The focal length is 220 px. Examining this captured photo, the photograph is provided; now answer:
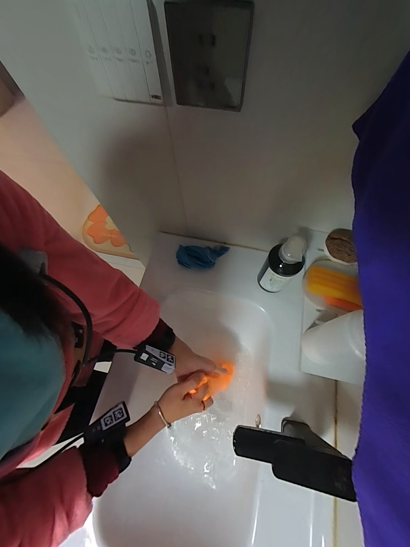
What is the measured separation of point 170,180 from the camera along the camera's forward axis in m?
0.44

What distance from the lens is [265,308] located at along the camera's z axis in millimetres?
528

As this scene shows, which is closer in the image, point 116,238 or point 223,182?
point 223,182

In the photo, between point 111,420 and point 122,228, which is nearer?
point 111,420

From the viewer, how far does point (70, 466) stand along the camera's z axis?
1.012ft

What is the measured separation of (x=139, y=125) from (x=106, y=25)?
114 millimetres

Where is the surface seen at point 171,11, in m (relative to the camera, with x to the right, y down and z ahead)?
(-0.034, -0.264, 0.221)

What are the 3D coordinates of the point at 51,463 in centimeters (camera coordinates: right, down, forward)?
(-21.6, 26.6, 30.7)

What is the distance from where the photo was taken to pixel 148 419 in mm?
388

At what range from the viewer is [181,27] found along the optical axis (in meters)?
0.23

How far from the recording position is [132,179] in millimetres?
466

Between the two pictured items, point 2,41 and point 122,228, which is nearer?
point 2,41

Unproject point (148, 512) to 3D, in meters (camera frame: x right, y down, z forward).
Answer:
(-0.116, 0.489, 0.449)

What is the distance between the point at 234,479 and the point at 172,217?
62.4 centimetres

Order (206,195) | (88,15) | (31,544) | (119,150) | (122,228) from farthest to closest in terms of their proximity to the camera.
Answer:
(122,228), (206,195), (119,150), (31,544), (88,15)

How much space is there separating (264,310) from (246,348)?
0.13m

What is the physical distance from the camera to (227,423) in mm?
533

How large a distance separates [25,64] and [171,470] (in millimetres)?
770

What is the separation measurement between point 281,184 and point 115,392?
555 mm

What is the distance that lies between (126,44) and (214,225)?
36.4 centimetres

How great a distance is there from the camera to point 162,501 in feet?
1.52

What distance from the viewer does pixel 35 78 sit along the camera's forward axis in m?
0.30

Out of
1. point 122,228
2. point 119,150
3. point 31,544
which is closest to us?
point 31,544
